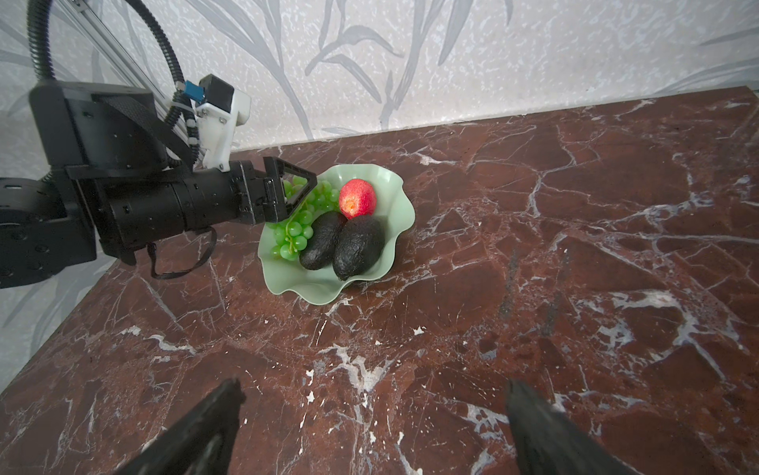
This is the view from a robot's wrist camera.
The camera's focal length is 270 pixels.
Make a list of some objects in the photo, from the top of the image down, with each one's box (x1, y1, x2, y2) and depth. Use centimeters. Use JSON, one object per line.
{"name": "light green bowl", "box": [258, 164, 415, 305], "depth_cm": 36.6}
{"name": "red apple", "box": [339, 179, 377, 219], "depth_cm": 38.2}
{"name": "dark avocado", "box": [299, 211, 347, 270], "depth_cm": 37.0}
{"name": "dark avocado", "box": [333, 215, 385, 281], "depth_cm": 34.9}

